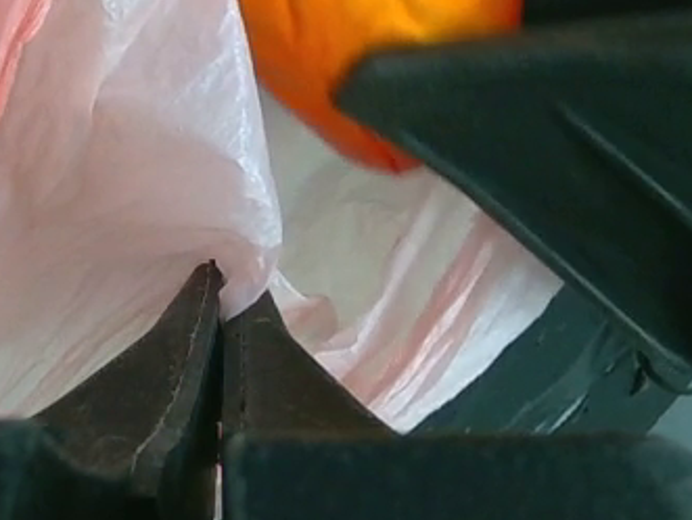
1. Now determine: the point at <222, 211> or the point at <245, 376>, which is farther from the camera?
The point at <222, 211>
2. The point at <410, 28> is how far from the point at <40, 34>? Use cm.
6.5 cm
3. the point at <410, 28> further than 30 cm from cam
No
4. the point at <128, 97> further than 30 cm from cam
No
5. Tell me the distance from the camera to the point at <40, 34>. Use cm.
13.9 cm
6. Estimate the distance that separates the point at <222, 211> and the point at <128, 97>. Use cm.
2.7 cm
